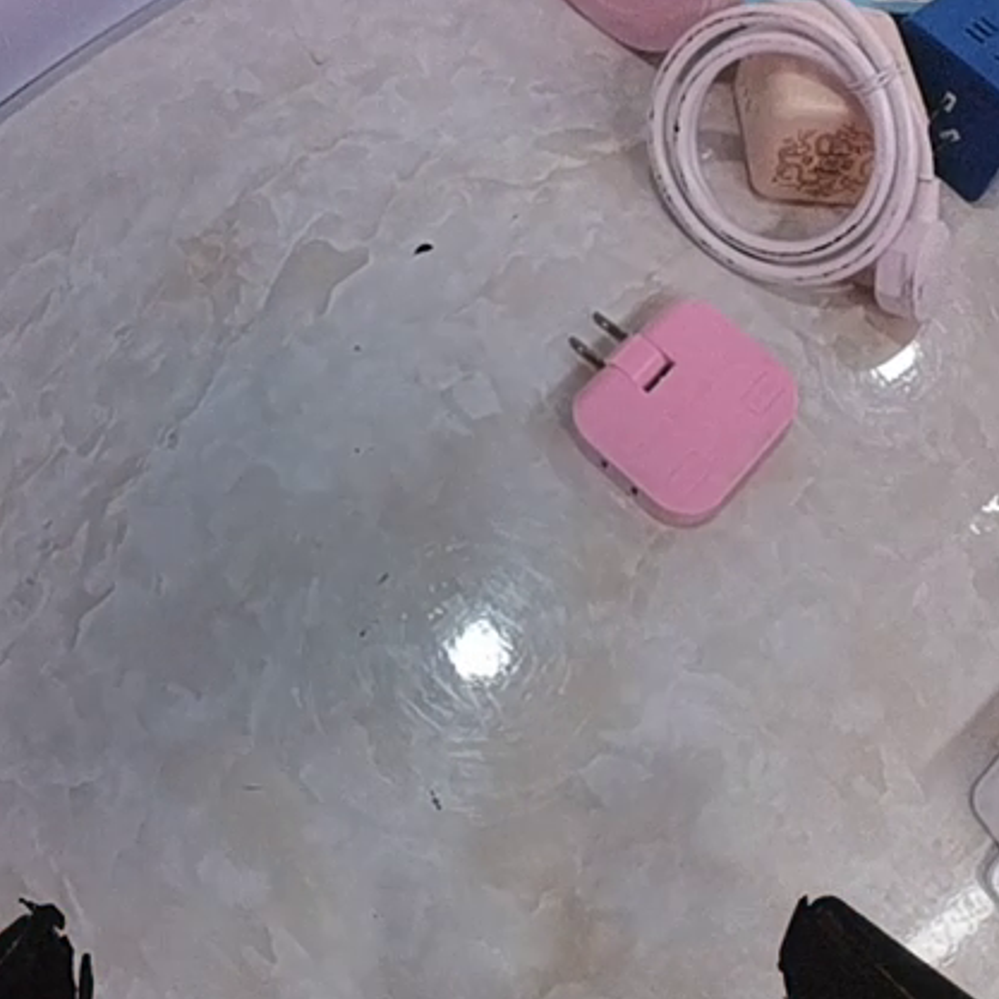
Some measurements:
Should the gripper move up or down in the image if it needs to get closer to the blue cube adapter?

up

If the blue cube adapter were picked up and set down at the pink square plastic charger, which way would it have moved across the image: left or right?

left

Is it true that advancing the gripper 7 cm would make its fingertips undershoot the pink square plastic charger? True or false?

true

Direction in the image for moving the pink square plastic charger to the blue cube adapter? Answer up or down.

up

